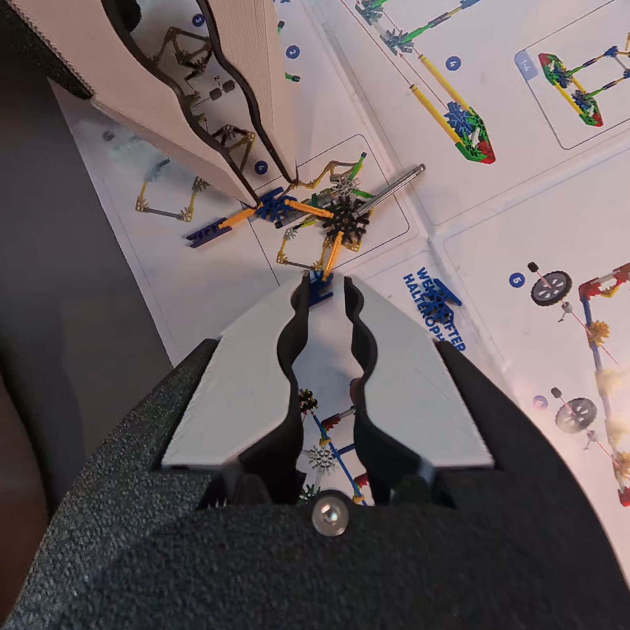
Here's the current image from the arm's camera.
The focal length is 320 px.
What's the camera depth reading for the spot at x=324, y=365?
6.2 inches.

The spot at x=69, y=197 vs the spot at x=441, y=279, which is nearer the lens?
The spot at x=441, y=279.

Depth of the spot at x=267, y=332 from the viewer?
3.9 inches.

Let me know the depth of the spot at x=470, y=344.
5.7 inches.

In the actual world, the spot at x=267, y=332 is how far from the spot at x=441, y=279?
3.6 inches.

which one is more distant the spot at x=216, y=7 or the spot at x=22, y=542
The spot at x=22, y=542.

Let me check the distance from the spot at x=69, y=197 to the spot at x=470, y=344.
8.8 inches.

